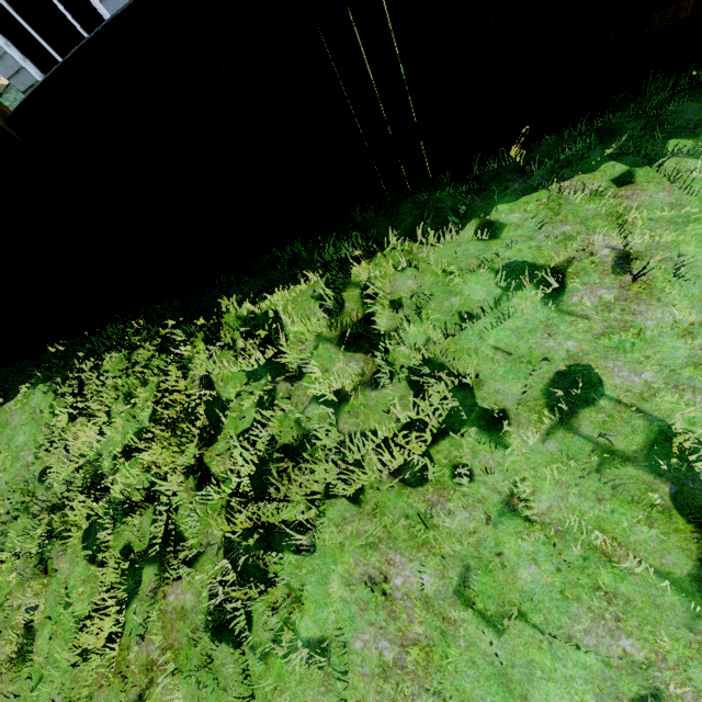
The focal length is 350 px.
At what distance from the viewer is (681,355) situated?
1993 mm

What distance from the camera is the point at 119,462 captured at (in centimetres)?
351

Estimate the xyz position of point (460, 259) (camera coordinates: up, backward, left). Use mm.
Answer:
(748, -2867, -892)

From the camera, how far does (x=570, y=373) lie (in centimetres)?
219

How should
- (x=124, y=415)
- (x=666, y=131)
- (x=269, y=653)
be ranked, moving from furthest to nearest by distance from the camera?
1. (x=124, y=415)
2. (x=666, y=131)
3. (x=269, y=653)

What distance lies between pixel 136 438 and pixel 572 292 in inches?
160

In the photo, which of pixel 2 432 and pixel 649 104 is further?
pixel 2 432

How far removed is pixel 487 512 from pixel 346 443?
3.36 ft

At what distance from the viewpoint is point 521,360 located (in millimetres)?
2340

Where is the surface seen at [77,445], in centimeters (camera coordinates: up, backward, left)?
(-102, -378, 295)

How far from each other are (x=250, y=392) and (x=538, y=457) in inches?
90.4

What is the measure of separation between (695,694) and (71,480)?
4888 millimetres

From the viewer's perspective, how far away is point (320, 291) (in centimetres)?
310

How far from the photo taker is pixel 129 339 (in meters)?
4.23

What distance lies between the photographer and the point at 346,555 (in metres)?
2.28

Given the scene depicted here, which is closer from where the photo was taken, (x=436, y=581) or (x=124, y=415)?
(x=436, y=581)

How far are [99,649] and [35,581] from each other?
1.13 metres

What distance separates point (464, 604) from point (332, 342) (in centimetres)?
200

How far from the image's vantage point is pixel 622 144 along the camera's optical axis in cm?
270

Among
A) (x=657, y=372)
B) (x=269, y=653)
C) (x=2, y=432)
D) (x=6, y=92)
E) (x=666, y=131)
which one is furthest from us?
(x=6, y=92)

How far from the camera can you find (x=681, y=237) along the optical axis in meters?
2.23

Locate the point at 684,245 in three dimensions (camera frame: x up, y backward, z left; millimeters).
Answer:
(664, -2203, -2096)

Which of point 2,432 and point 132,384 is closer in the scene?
point 132,384
